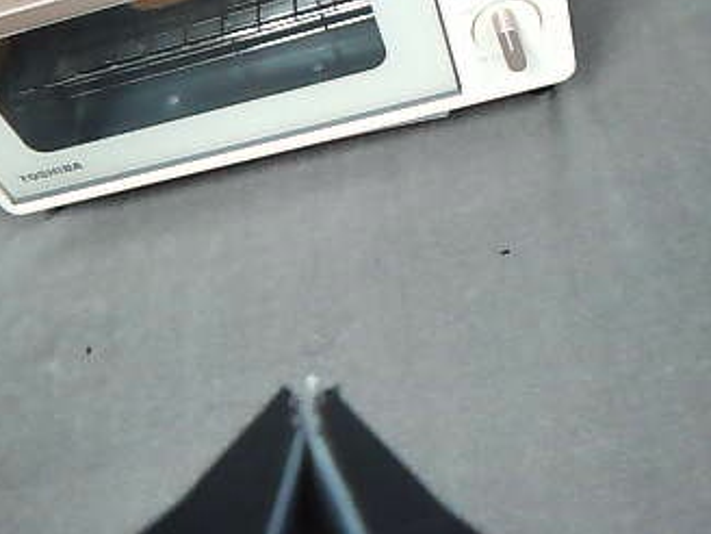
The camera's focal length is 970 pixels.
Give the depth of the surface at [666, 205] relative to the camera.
20.7 inches.
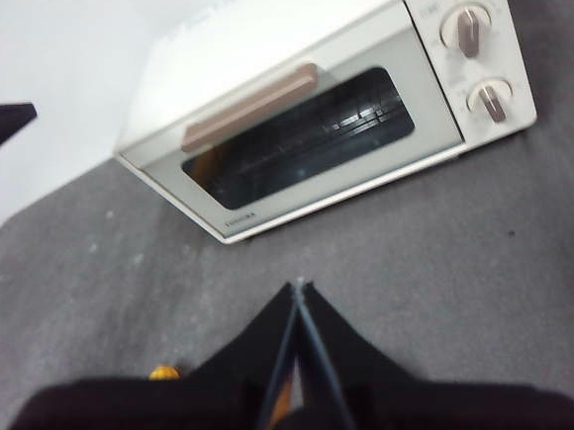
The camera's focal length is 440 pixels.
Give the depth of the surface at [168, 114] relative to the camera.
15.9 inches.
